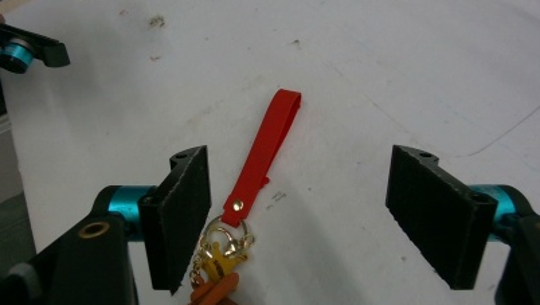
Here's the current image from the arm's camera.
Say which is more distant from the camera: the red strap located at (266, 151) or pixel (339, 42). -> I'd go with pixel (339, 42).
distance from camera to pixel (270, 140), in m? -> Approximately 0.204 meters.
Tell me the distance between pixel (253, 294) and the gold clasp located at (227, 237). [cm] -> 3.7 centimeters
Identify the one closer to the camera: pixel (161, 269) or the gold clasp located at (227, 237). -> The closer one is pixel (161, 269).
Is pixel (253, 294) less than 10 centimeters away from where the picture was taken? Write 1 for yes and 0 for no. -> 0
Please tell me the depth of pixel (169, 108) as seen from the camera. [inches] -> About 9.7 inches from the camera.
